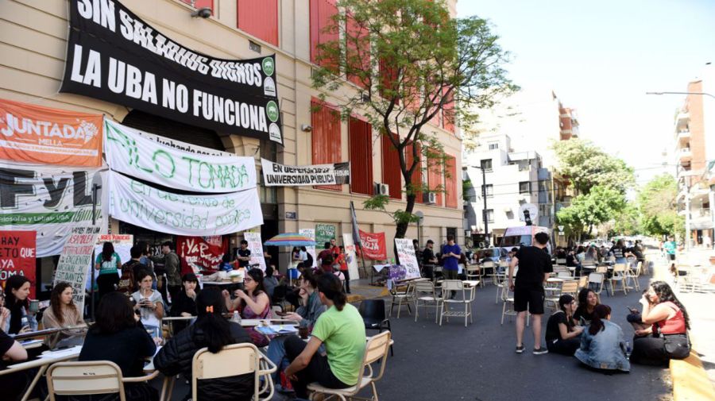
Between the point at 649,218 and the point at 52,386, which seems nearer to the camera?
the point at 52,386

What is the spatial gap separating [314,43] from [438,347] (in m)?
14.6

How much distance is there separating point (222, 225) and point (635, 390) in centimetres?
1055

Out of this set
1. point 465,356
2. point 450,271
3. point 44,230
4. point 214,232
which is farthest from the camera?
point 450,271

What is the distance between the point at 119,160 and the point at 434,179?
69.9 feet

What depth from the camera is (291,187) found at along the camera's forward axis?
17.8m

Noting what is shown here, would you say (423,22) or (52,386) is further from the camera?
(423,22)

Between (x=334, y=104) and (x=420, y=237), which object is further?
(x=420, y=237)

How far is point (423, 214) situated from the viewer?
28516 millimetres

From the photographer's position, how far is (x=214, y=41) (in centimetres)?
1523

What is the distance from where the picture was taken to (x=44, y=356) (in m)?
4.78

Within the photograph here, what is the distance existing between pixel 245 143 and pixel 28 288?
33.7 ft

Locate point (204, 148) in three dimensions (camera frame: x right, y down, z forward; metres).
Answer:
(-4.40, -1.51, 14.52)

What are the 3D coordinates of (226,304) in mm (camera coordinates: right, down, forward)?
(-1899, 1512, 7336)

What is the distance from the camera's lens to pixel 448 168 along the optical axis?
32312mm

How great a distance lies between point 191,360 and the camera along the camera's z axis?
13.8ft

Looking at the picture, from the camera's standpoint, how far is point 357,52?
771 inches

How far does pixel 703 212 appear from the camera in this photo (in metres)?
56.9

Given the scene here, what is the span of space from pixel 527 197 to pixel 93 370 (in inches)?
2031

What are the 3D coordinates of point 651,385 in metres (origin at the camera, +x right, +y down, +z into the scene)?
(3.68, 2.32, 6.34)

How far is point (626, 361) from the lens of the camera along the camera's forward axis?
6.87 metres

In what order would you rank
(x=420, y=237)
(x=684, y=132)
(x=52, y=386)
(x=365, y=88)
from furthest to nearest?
(x=684, y=132) > (x=420, y=237) > (x=365, y=88) > (x=52, y=386)

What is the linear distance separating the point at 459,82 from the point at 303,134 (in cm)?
617
